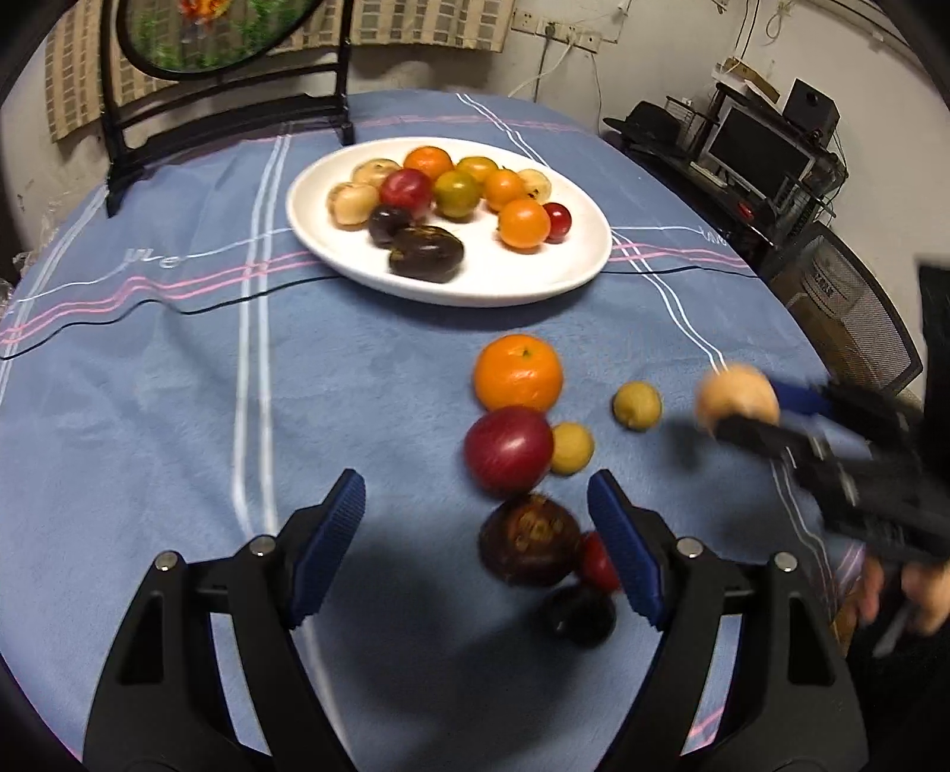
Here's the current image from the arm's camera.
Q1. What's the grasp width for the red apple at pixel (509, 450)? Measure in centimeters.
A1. About 3.8 cm, judging by the image.

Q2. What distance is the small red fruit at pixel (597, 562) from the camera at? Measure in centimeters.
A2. Roughly 12.9 cm.

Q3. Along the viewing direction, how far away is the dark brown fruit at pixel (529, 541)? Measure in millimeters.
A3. The camera is 133 mm from the dark brown fruit at pixel (529, 541).

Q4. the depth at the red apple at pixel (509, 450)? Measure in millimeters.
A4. I'd estimate 140 mm.

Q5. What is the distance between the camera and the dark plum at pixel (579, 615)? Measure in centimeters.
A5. I'd estimate 11.7 cm.

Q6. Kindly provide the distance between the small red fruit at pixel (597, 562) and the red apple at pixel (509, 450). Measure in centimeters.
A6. Roughly 6.0 cm in a straight line.

